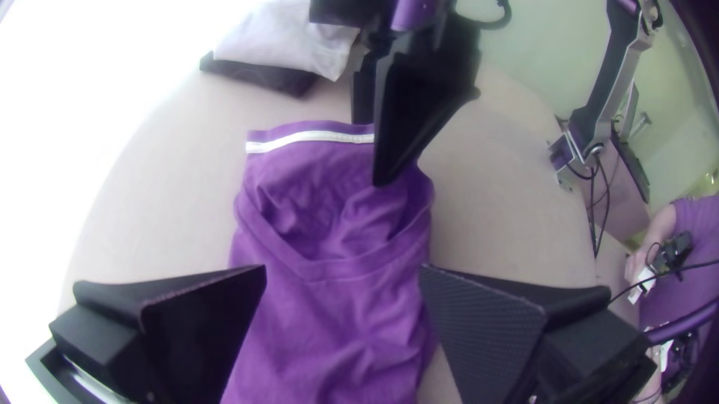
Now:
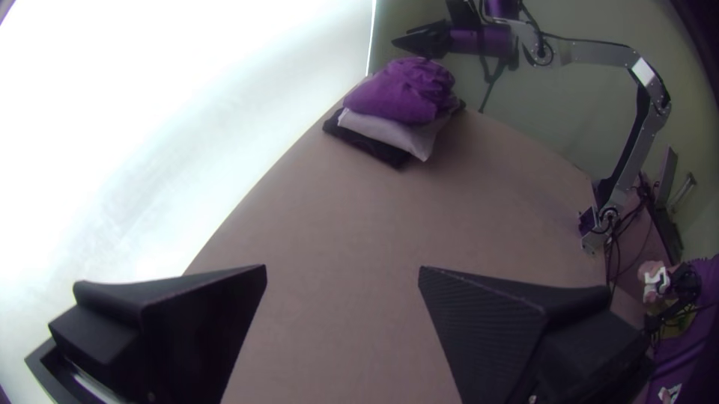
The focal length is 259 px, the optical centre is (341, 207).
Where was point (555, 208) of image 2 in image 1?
[519, 135]
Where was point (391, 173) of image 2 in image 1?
[292, 105]
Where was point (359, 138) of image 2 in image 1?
[243, 67]
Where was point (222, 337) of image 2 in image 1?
on the gripper
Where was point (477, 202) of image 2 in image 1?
hidden
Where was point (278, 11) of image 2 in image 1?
out of view
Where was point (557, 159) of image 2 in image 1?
[510, 81]
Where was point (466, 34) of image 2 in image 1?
out of view
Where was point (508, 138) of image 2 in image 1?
hidden
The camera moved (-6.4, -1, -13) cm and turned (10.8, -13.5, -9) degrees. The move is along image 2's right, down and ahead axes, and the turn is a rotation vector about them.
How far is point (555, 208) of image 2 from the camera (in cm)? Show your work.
Same point in image 1: (519, 135)
Lens distortion: too large to triangulate
Estimated depth ≈ 42.7 cm
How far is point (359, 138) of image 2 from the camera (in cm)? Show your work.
Same point in image 1: (243, 67)
Lens distortion: too large to triangulate
Estimated depth ≈ 46.9 cm
